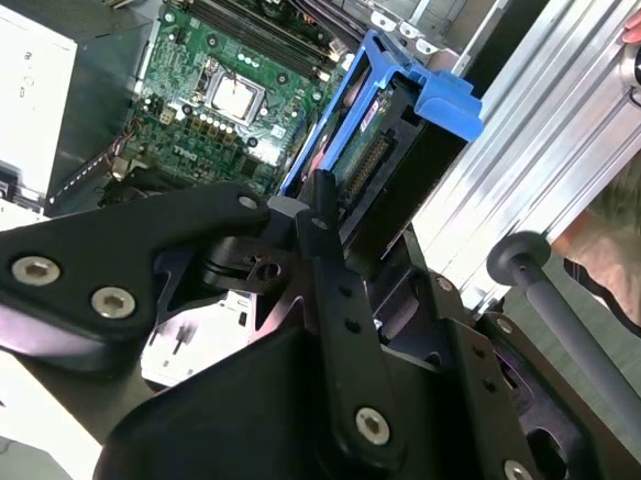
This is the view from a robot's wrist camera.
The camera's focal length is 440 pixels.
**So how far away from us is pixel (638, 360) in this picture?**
roughly 72.3 inches

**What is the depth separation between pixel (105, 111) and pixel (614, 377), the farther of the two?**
roughly 3.0 inches

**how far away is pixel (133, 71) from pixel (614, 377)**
roughly 23.9 inches

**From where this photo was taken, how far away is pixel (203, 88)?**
roughly 17.2 inches

